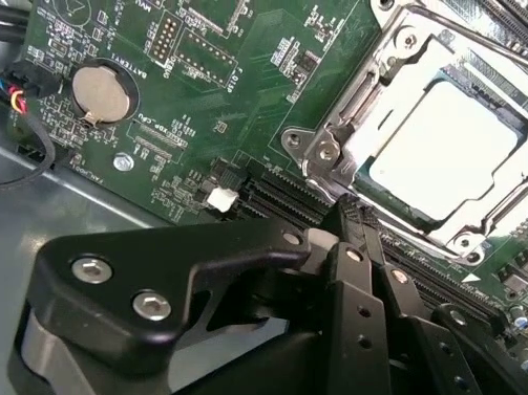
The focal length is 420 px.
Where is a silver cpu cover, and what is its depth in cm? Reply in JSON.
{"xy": [436, 149], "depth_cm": 15.0}
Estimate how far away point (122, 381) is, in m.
0.07
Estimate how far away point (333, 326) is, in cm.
8.4
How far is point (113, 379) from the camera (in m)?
0.07
